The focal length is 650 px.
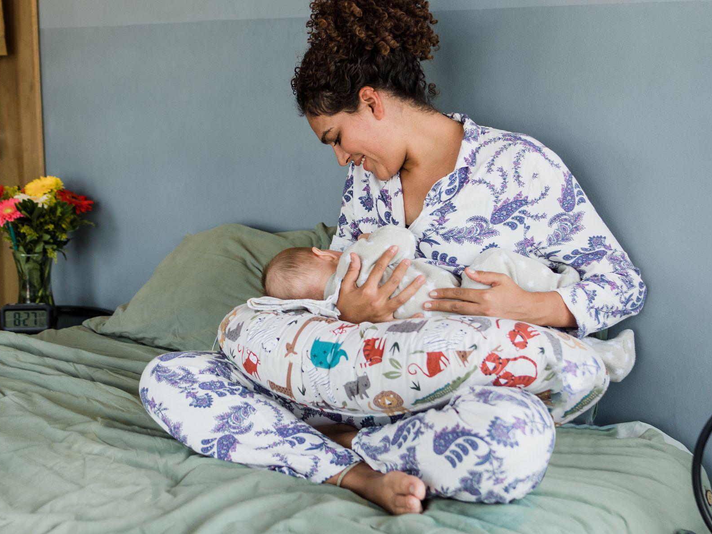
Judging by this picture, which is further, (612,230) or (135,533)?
(612,230)

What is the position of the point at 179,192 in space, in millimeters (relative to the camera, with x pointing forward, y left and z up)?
(2343, 642, 270)

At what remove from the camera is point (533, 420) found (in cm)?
89

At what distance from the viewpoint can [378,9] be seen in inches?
52.4

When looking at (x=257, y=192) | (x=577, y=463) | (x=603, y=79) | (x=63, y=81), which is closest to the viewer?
(x=577, y=463)

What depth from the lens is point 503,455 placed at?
860mm

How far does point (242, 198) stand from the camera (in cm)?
221

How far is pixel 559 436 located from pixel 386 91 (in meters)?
0.78

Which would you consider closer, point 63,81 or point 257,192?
point 257,192

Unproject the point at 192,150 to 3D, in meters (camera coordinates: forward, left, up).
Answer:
(2.29, 0.58, 0.41)

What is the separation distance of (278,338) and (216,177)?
4.12 ft

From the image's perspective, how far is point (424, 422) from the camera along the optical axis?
943 millimetres

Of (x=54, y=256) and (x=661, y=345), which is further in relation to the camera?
(x=54, y=256)

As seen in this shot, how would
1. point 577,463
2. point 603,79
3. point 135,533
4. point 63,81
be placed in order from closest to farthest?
point 135,533
point 577,463
point 603,79
point 63,81

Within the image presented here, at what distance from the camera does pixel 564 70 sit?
4.75ft

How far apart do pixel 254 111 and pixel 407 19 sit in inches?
35.5

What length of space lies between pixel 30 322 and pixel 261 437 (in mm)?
1582

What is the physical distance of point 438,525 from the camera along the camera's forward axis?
34.4 inches

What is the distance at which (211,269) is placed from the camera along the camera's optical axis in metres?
1.88

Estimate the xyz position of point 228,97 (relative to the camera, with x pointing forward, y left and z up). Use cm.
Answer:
(219, 43, 57)

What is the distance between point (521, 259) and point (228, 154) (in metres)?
1.26

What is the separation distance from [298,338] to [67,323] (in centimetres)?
174

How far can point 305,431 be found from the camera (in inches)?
42.6
